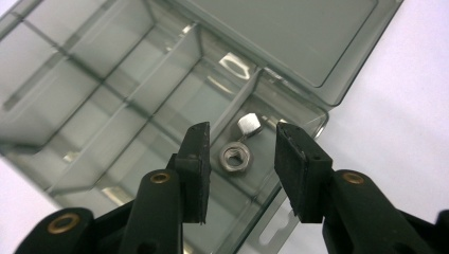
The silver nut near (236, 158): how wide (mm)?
22 millimetres
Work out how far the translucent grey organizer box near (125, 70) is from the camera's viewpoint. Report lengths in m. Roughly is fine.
0.18 metres
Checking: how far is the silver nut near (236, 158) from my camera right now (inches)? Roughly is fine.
6 inches
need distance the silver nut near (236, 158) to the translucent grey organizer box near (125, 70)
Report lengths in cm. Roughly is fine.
11 centimetres
